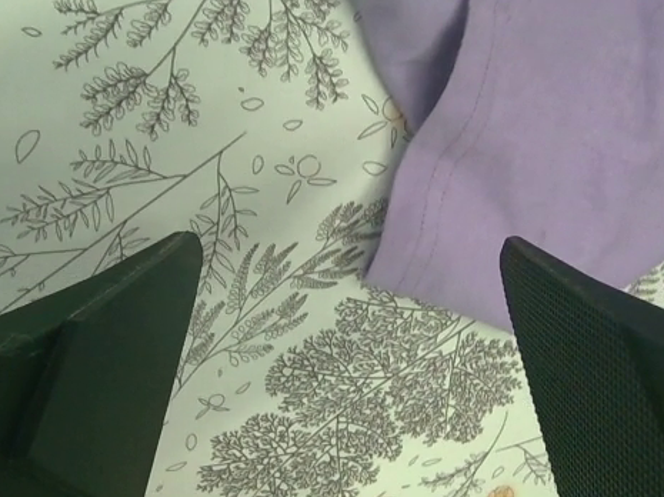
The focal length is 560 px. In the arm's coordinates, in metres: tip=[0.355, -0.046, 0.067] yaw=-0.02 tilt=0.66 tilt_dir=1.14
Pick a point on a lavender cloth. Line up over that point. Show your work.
Lavender cloth: at (634, 87)
Spot straight below the gripper: (303, 191)
Error right in the image ≈ 0.130 m
Error up in the image ≈ 0.034 m
Image right, in the arm's axes = (cos(yaw), sin(yaw)) = (cos(-0.02), sin(-0.02)) = (1.000, -0.020)
Image up, in the arm's axes = (-sin(yaw), cos(yaw)) = (0.020, 1.000)
Move = error right · image right + error up · image up = 0.130 · (1.000, -0.020) + 0.034 · (0.020, 1.000) = (0.131, 0.031) m
New position = tip + move = (0.355, -0.046) + (0.131, 0.031) = (0.486, -0.015) m
Distance to move = √(0.131² + 0.031²) = 0.135 m
Already lined up (within 0.02 m)? 0.135 ≥ 0.02, so no
